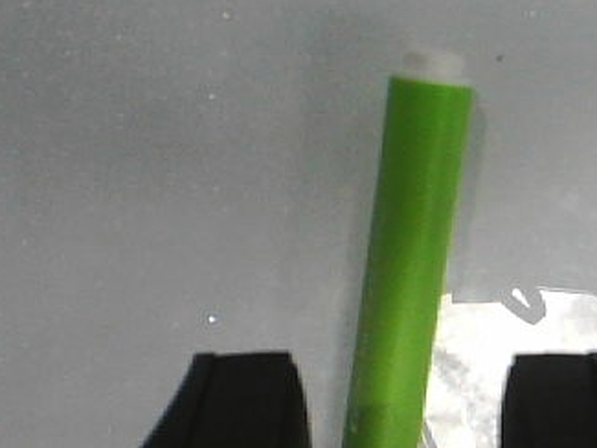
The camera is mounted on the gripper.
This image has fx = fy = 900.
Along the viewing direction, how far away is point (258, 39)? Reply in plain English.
The z-distance from the camera to point (258, 39) is 17.4 centimetres.
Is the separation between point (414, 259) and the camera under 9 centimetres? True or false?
False
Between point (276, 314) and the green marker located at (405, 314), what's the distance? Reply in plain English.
The actual distance between point (276, 314) and the green marker located at (405, 314) is close to 2.9 centimetres.
